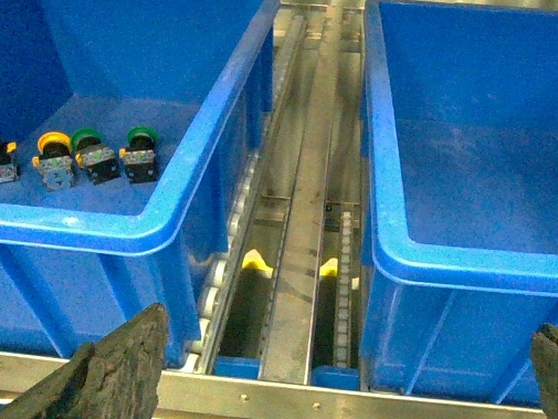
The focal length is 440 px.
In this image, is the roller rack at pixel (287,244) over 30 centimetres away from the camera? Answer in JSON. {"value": true}
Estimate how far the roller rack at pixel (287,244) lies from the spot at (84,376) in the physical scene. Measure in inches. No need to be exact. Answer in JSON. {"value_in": 15}
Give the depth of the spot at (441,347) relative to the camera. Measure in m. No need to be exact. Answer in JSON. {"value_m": 0.28}
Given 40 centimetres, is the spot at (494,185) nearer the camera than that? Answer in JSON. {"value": false}
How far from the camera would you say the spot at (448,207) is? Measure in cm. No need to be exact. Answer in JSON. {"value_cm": 53}
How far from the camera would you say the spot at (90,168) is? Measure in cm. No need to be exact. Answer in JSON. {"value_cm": 54}
